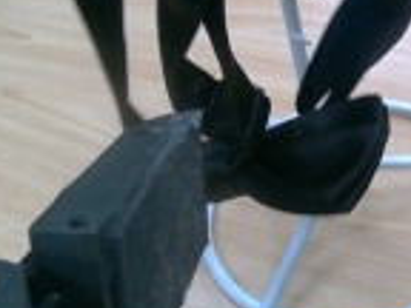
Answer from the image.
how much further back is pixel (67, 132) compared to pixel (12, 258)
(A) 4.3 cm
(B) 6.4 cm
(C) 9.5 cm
B
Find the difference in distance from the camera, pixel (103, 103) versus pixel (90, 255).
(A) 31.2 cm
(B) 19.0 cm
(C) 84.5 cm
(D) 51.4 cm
A
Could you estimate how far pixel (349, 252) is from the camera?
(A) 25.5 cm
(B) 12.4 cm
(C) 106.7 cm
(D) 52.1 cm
A
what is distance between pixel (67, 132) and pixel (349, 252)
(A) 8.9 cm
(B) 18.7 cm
B
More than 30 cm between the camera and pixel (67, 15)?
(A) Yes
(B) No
A
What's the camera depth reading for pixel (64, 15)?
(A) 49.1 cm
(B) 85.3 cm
A
